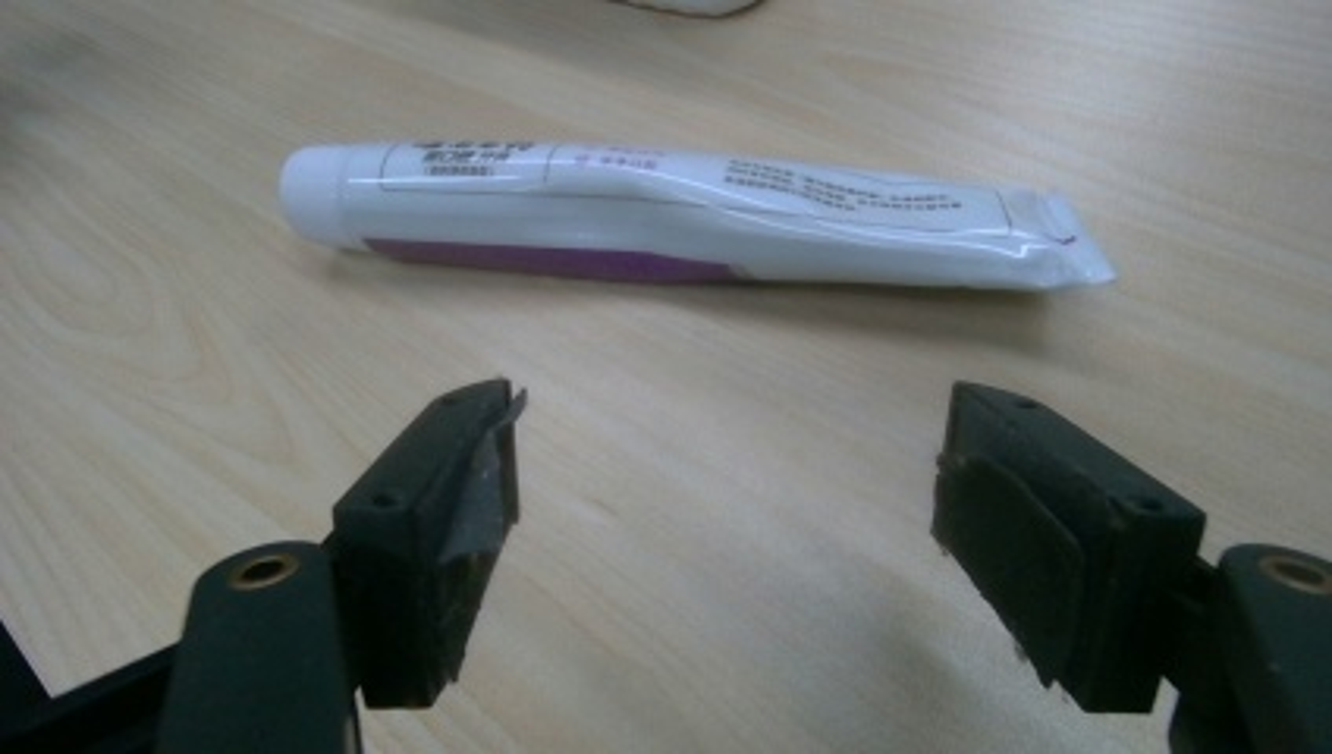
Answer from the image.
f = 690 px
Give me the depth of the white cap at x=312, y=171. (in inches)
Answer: 7.0
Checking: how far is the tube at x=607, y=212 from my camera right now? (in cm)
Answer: 16.3
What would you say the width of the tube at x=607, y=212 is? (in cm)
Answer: 3.0
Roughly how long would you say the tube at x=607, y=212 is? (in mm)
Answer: 200
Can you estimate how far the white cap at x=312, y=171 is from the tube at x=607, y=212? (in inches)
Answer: 3.2
